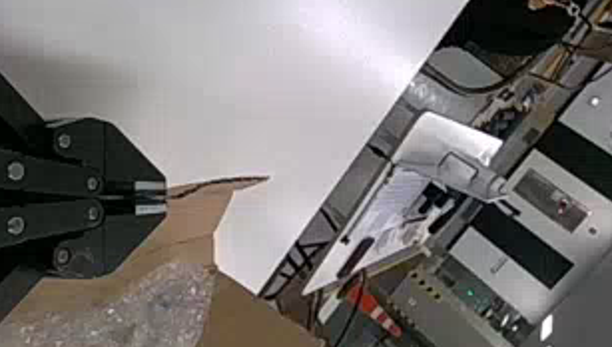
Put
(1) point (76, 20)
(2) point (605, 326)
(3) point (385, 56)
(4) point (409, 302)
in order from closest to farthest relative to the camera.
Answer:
(1) point (76, 20), (3) point (385, 56), (2) point (605, 326), (4) point (409, 302)

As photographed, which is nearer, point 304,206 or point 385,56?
point 385,56

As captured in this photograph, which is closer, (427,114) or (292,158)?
(292,158)

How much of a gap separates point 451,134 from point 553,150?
8554mm

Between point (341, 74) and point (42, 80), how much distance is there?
25.7cm

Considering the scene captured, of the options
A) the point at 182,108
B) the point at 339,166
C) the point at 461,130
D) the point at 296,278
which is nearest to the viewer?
the point at 182,108

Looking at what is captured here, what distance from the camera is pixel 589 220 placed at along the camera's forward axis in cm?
806.0

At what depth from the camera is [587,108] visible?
8099 millimetres

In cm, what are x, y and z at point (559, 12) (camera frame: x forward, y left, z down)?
(94.6, -57.1, -36.4)

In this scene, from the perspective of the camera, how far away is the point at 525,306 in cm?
859.0

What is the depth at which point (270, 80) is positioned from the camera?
1.218ft

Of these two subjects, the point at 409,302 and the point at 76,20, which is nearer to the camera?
the point at 76,20

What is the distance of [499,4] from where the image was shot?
3.250 feet

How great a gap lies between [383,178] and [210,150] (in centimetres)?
71.9

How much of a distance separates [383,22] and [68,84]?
0.283 m

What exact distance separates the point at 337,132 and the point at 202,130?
0.182 metres

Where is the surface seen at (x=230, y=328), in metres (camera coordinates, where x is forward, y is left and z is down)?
(0.315, 0.055, 0.113)

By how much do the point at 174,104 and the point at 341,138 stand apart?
0.747 ft

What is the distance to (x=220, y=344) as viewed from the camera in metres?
0.310

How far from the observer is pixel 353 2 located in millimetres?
380

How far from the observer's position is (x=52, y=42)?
0.244m

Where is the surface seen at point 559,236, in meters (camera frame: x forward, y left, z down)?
(8.375, -5.189, 1.281)

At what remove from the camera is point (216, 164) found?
1.288ft
